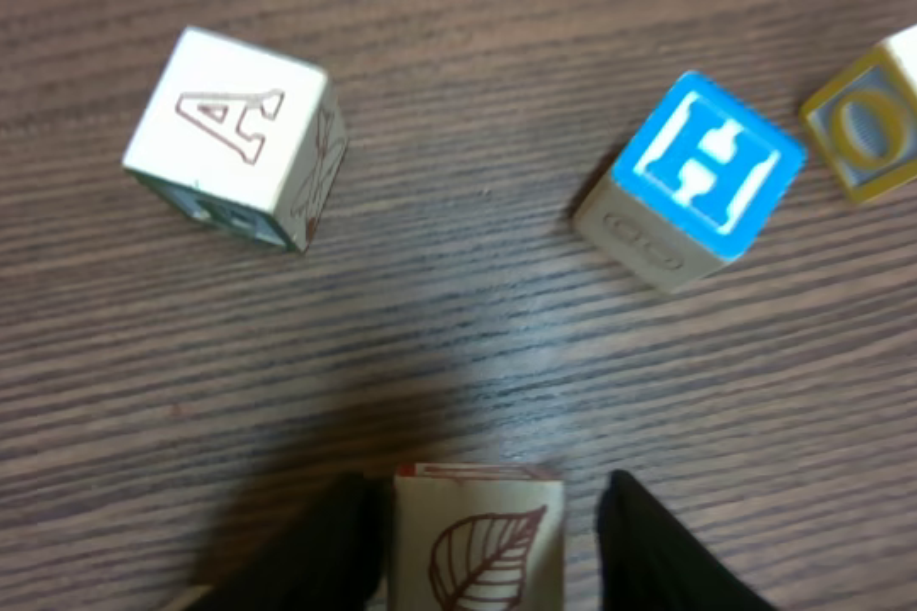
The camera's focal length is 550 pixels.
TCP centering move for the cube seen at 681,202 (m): right by 0.041 and up by 0.044
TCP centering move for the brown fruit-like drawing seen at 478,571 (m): right by 0.002 and down by 0.007
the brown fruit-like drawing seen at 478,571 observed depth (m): 0.090
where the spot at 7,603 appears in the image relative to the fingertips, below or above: below
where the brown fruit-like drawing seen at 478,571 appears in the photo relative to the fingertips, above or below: below
